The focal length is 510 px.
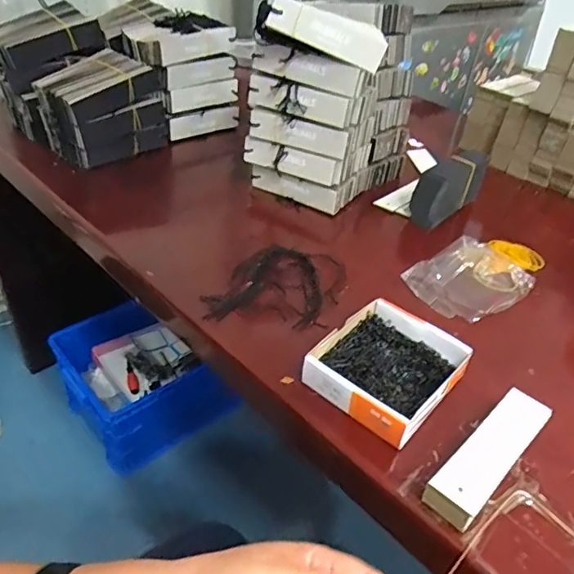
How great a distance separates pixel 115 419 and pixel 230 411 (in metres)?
0.250

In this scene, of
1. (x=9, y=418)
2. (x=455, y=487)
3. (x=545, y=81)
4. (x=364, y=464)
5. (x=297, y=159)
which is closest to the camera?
(x=455, y=487)

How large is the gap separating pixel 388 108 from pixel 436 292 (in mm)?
280

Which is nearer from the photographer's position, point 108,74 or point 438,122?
point 108,74

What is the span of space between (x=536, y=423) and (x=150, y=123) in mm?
605

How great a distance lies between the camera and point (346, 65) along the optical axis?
546mm

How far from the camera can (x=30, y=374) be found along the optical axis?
1298mm

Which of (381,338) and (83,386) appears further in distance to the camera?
(83,386)

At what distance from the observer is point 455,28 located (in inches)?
50.53

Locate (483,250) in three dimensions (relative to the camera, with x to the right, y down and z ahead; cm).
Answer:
(21.8, -4.0, 56.3)

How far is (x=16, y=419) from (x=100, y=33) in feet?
3.096

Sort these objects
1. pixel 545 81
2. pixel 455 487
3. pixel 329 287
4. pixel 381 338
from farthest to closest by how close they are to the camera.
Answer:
pixel 545 81 > pixel 329 287 > pixel 381 338 > pixel 455 487

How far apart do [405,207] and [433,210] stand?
4.8 cm

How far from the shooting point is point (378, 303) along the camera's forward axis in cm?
47.0

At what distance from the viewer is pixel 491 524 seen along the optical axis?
34.1cm

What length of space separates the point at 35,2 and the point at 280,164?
484 mm

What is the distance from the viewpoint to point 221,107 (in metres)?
0.798

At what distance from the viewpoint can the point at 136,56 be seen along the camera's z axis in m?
0.707

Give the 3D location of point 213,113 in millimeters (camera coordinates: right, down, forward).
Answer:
(-115, -272, 794)

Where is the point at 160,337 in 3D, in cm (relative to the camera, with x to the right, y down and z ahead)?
(-30.6, 12.2, 122.5)

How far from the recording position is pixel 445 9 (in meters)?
1.219

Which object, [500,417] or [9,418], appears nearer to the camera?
[500,417]

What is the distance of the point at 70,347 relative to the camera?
1.155 meters
